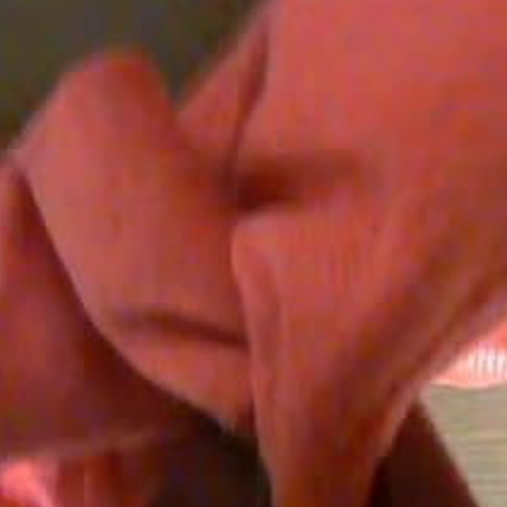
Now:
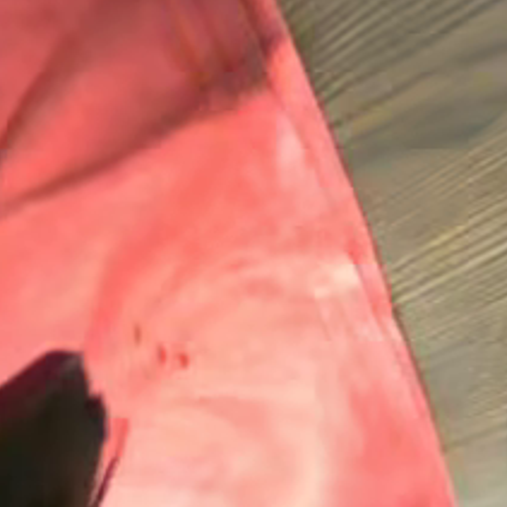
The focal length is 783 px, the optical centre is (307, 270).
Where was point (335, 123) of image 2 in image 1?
out of view
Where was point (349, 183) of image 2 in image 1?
out of view
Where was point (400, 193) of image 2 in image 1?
out of view
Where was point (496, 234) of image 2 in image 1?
out of view
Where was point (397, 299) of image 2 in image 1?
out of view
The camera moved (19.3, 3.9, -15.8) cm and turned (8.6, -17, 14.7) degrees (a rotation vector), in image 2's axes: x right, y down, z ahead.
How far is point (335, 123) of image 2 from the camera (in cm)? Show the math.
Match in image 1: out of view, so can't triangulate
Estimated depth ≈ 19.2 cm
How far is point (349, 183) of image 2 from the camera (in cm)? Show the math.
Match in image 1: out of view, so can't triangulate
Estimated depth ≈ 19.7 cm
